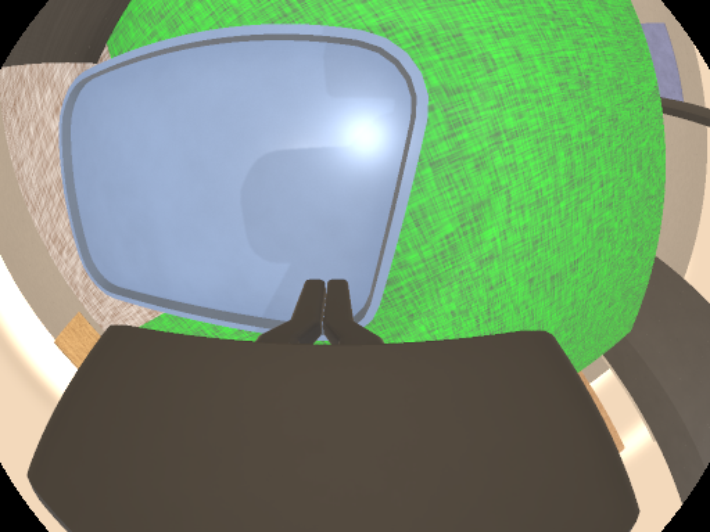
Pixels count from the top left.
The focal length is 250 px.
From the jaws, how far left or right is the spot at pixel x=262, y=162 (centimeters)? 3.8 left
From the jaws, how far left or right is the tray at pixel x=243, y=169 (centimeters)? 5.0 left
From the jaws, how far left or right is the spot at pixel x=89, y=281 (centimeters)? 27.2 left
